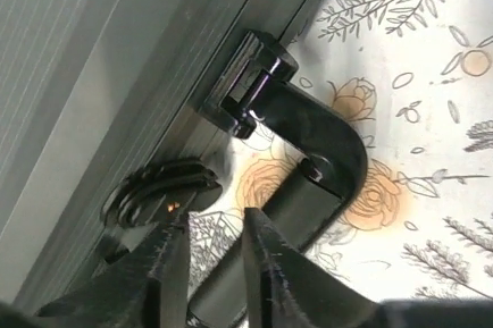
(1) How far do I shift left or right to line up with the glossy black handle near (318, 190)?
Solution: 3.9 cm to the right, approximately.
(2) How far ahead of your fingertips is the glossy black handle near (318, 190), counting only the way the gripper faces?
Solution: About 3.0 cm.
